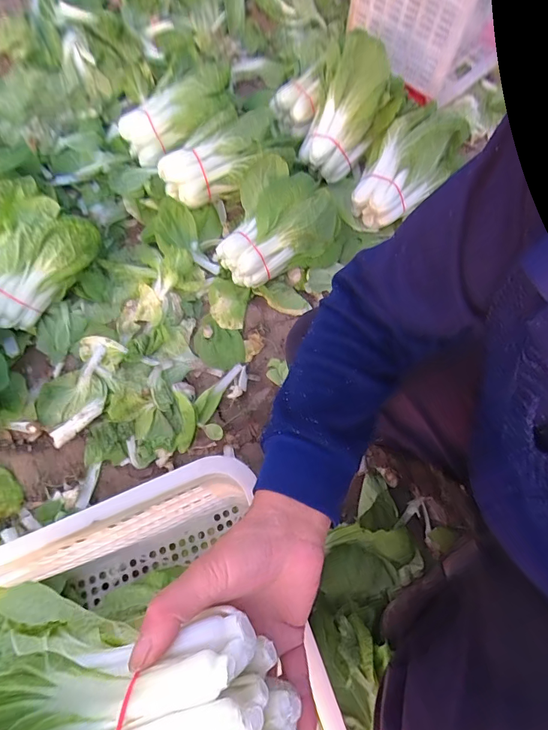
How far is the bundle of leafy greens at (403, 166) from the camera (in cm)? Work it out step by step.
Edge pixels: (444, 108), (373, 231)
Physical span ~ 30.5 cm
Span in the image = sqrt((444 - 373)**2 + (231 - 108)**2) = 142 px
Focal length ~ 390 px
Depth = focal length * physical span / span in the image = 390 * 30.5 / 142 = 83.8 cm
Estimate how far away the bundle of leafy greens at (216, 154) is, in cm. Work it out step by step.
Edge pixels: (160, 177), (273, 117)
Physical span ~ 27.5 cm
Span in the image = sqrt((273 - 160)**2 + (177 - 117)**2) = 128 px
Depth = focal length * physical span / span in the image = 390 * 27.5 / 128 = 83.8 cm
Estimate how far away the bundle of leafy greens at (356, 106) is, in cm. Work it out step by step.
Edge pixels: (383, 44), (326, 182)
Physical span ~ 33.0 cm
Span in the image = sqrt((383 - 326)**2 + (182 - 44)**2) = 149 px
Depth = focal length * physical span / span in the image = 390 * 33.0 / 149 = 86.4 cm
